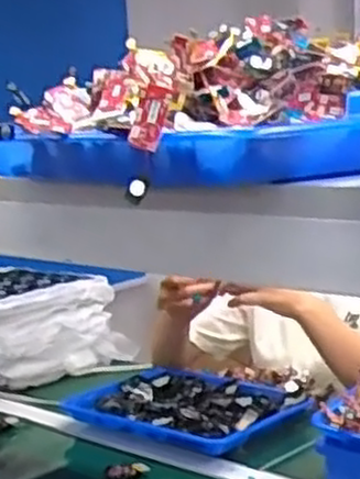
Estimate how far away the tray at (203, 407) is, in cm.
122.8
